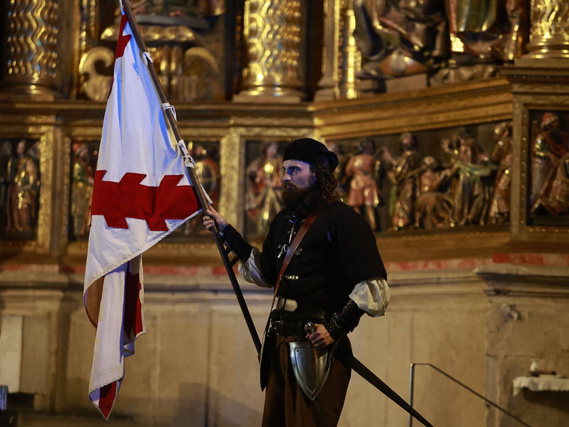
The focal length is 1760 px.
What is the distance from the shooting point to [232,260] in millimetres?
8974

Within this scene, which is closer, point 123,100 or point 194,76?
point 123,100

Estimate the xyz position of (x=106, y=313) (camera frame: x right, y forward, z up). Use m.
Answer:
(-0.95, 9.42, -0.54)

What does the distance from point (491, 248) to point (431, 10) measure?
102 inches

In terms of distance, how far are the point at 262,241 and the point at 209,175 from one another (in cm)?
89

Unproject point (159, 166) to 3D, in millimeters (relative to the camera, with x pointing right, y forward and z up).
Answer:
(-683, 9578, 255)

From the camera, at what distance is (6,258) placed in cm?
1646

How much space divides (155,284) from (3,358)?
1.89m

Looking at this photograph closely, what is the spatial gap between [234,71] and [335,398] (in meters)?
9.18

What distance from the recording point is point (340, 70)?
16.4 meters

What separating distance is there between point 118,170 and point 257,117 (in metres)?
6.65

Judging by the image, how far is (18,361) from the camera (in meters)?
14.4

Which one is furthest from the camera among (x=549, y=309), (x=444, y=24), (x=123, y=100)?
(x=444, y=24)

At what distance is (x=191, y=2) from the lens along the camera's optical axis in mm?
16807

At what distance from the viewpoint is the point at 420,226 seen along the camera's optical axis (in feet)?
48.8

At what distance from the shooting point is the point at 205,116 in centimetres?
1633

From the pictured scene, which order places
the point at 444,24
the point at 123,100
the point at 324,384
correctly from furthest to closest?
1. the point at 444,24
2. the point at 123,100
3. the point at 324,384

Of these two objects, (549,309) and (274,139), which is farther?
(274,139)

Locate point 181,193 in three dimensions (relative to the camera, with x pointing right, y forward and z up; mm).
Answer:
(-556, 9447, 109)

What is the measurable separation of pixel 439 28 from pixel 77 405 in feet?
15.3

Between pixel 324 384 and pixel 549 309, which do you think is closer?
pixel 324 384

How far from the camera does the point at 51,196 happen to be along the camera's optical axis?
16.6 meters

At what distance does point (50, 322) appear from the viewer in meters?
16.0
